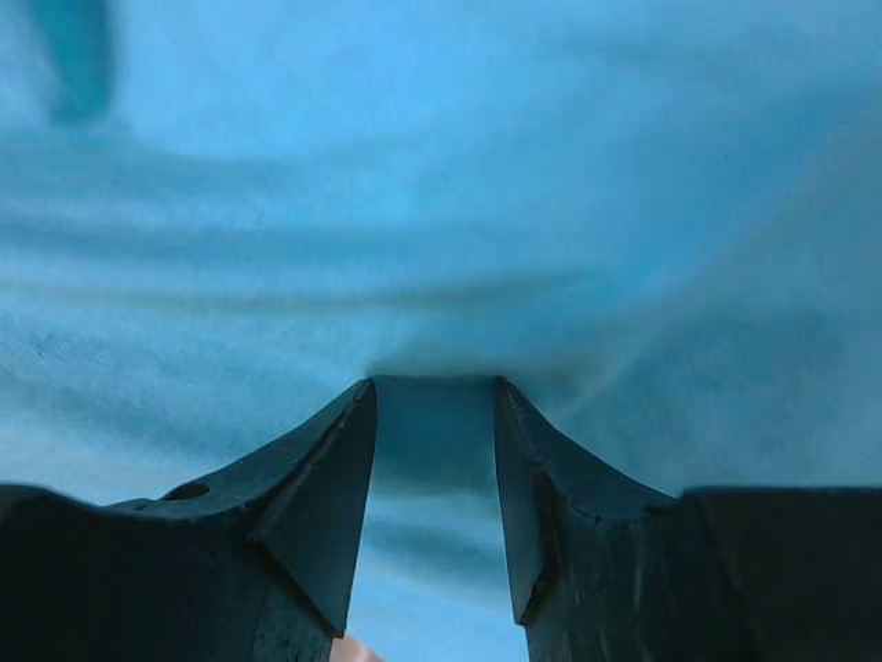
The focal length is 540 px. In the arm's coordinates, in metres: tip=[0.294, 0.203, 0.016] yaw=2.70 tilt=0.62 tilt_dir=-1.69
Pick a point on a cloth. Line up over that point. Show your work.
Cloth: pixel (608, 206)
Where the gripper would land: (435, 391)
Error right in the picture ≈ 0.043 m
Error up in the picture ≈ 0.051 m
Picture right, in the arm's axes = (cos(yaw), sin(yaw)) = (cos(2.70), sin(2.70)) = (-0.904, 0.427)
Picture up, in the arm's axes = (-sin(yaw), cos(yaw)) = (-0.427, -0.904)
Move = error right · picture right + error up · picture up = 0.043 · (-0.904, 0.427) + 0.051 · (-0.427, -0.904) = (-0.061, -0.028) m
Goal = tip + move = (0.294, 0.203) + (-0.061, -0.028) = (0.233, 0.175) m
Length of the move = √((-0.061)² + (-0.028)²) = 0.067 m
Lined up before the move (within 0.02 m)? 0.067 ≥ 0.02, so no
